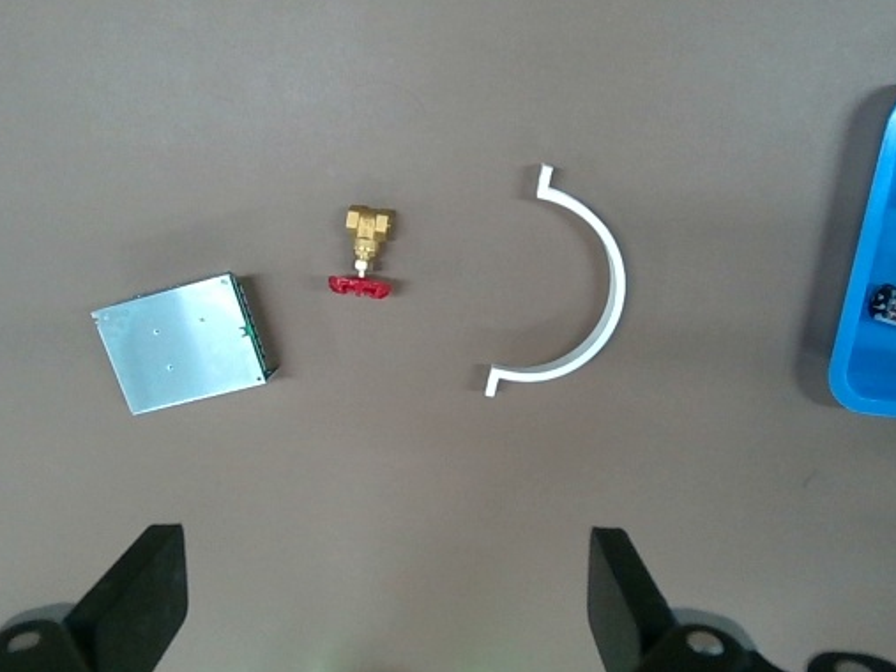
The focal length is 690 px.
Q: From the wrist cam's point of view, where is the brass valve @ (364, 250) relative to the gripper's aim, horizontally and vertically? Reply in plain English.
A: Slide 4.3 cm to the left and 7.3 cm up.
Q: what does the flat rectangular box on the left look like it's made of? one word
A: metal
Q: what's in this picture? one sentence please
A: a flat silver box, a small valve with a red handle and a curved white piece lie on a plain grey-brown surface, with part of a blue tray at the right and two black gripper fingers at the bottom.
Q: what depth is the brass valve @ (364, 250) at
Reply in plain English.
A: 56.0 cm.
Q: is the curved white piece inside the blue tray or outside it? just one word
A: outside
